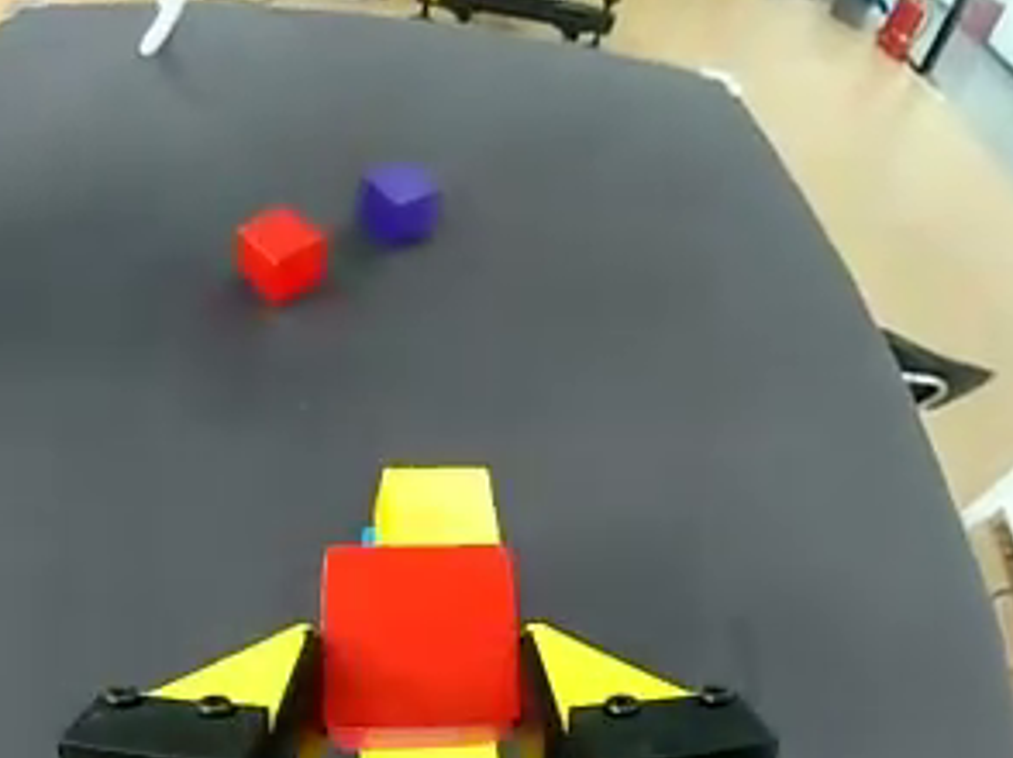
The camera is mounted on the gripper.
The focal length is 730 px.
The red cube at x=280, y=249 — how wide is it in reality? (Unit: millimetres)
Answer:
approximately 44 millimetres
